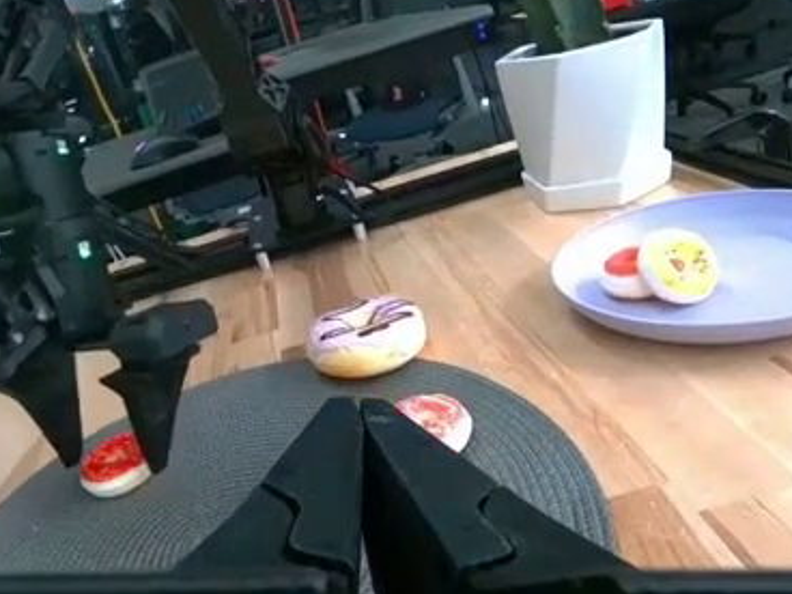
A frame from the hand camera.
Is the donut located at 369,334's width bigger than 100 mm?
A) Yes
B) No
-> B
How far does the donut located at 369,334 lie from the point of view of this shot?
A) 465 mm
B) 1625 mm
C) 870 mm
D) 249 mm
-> A
